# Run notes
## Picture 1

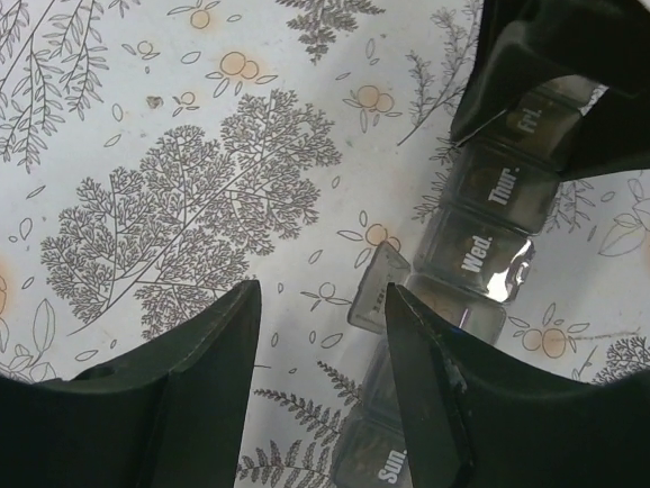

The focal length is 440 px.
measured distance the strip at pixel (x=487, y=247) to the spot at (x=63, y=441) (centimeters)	15.1
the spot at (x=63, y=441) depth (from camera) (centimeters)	4.7
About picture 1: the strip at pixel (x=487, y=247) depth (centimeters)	16.7
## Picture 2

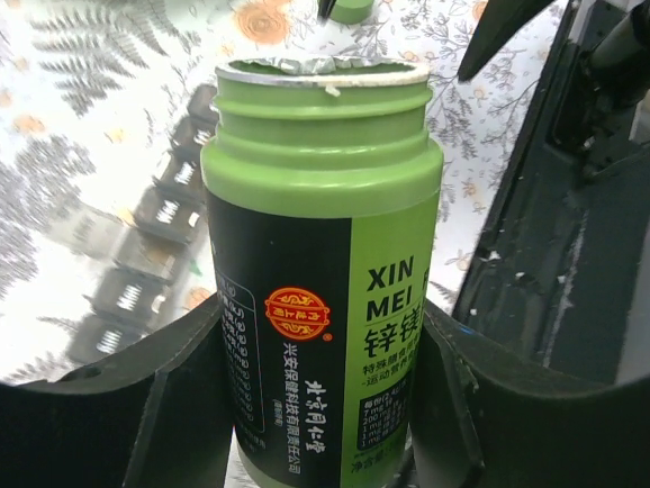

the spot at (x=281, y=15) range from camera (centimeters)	37.1
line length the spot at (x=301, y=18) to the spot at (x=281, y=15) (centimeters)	1.7
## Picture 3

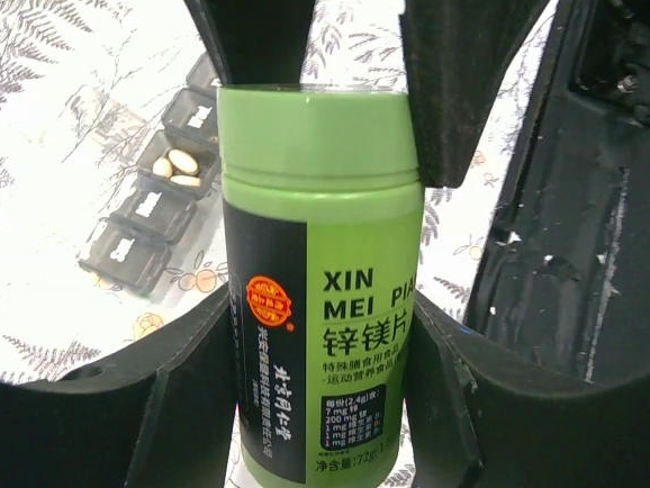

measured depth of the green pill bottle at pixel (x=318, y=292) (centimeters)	9.3
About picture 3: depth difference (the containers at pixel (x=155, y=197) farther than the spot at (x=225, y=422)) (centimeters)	11.0
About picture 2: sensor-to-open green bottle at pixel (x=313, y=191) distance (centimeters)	7.1
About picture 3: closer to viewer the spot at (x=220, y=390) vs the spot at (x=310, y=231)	spot at (x=310, y=231)
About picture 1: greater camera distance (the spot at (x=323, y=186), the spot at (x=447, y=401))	spot at (x=323, y=186)
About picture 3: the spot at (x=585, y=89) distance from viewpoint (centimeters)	30.4
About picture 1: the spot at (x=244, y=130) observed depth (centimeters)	18.7
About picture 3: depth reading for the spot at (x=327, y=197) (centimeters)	8.5
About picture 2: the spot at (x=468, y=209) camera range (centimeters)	34.1
